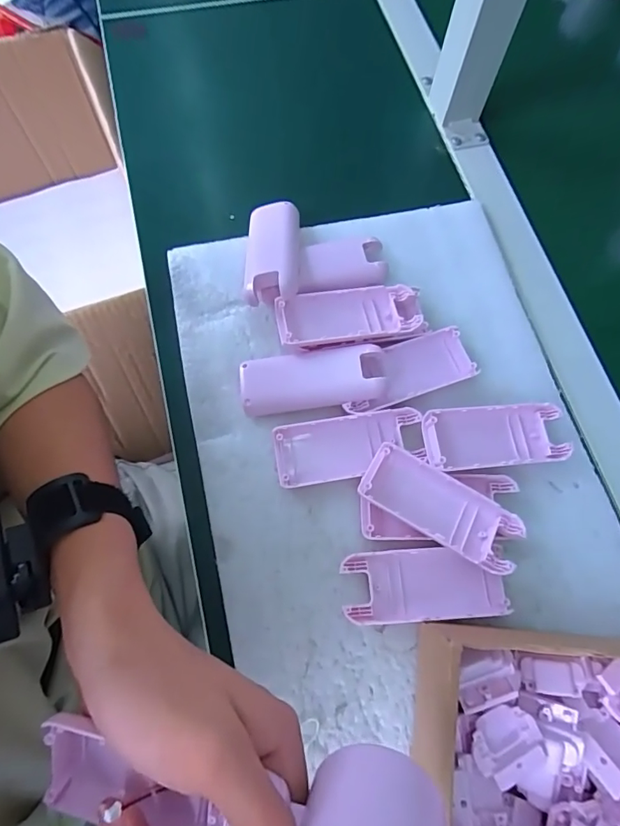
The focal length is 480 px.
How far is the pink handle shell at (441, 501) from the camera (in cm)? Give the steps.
Opposite edges: (361, 479), (515, 567)
Real size ≈ 11.5 cm
Size in pixels = √((515 - 361)² + (567 - 479)²) = 177 px
Depth = focal length · real size / size in pixels = 480 · 11.5 / 177 = 31.2 cm
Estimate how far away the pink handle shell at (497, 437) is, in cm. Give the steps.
Opposite edges: (426, 456), (571, 445)
Real size ≈ 10.2 cm
Size in pixels = √((571 - 426)² + (456 - 445)²) = 145 px
Depth = focal length · real size / size in pixels = 480 · 10.2 / 145 = 33.8 cm
